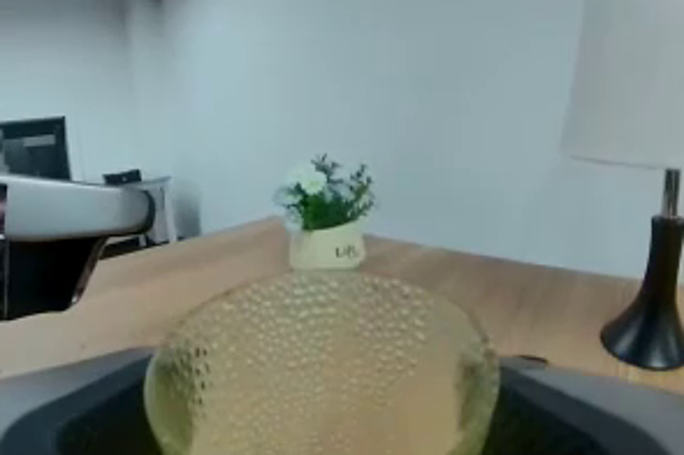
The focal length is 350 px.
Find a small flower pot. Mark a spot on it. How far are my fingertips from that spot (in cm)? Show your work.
Where the fingertips would meet: at (298, 345), depth: about 10.7 cm
Small flower pot: at (335, 247), depth: about 52.4 cm
Forward = object depth - fingertip depth = 52.4 - 10.7 = 41.7 cm
Right of the fingertips: about 3.0 cm
Down from the fingertips: about 4.9 cm
Total distance = sqrt(forward^2 + right^2 + down^2) = sqrt(41.7^2 + 3.0^2 + 4.9^2) = 42.1 cm
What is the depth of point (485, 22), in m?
0.94
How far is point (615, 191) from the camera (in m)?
0.77
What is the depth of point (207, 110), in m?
2.25
